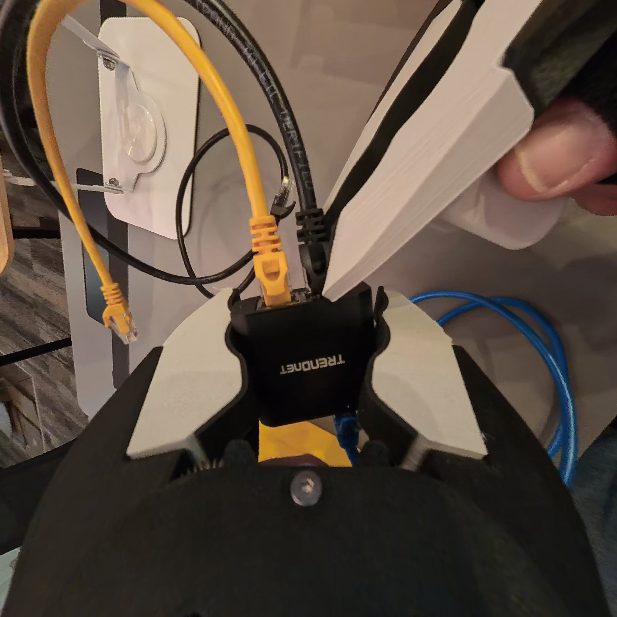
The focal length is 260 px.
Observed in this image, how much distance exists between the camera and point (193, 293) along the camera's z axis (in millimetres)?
360

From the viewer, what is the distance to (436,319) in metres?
0.24

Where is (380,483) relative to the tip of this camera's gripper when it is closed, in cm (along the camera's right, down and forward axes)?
(1.4, 4.4, -9.3)

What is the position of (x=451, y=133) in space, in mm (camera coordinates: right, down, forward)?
(31, -38, 56)

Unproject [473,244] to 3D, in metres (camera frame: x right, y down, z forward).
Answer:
(0.136, -0.052, 0.212)

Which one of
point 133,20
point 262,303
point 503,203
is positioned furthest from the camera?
point 133,20

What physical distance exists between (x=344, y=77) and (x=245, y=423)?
279mm

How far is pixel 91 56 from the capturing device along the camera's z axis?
0.33m

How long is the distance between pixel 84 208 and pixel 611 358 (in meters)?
0.66

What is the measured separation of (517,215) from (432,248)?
0.515 ft

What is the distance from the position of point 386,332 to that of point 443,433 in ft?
0.13

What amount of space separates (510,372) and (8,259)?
1.462 ft

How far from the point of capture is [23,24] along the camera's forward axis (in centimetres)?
8.4

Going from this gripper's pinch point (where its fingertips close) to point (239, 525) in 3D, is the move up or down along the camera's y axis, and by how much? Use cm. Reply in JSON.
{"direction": "down", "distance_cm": 4.8}

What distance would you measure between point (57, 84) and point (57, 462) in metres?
1.02

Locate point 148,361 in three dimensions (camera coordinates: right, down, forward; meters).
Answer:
(-0.051, 0.017, 0.082)

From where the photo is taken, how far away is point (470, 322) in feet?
0.74

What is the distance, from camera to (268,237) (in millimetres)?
90

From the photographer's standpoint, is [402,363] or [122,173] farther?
[122,173]

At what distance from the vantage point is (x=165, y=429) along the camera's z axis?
6.3cm

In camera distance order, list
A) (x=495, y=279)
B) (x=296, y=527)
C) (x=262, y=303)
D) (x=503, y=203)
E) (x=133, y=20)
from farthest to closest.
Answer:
(x=133, y=20) > (x=495, y=279) > (x=262, y=303) > (x=503, y=203) > (x=296, y=527)

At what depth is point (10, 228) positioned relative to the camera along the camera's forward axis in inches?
8.75

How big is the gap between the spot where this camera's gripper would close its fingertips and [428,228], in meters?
0.14

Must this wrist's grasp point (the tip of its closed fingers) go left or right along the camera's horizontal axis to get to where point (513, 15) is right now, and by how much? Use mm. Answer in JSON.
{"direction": "right", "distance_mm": 40}

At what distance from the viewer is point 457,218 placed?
0.07 metres

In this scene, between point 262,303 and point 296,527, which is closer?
point 296,527
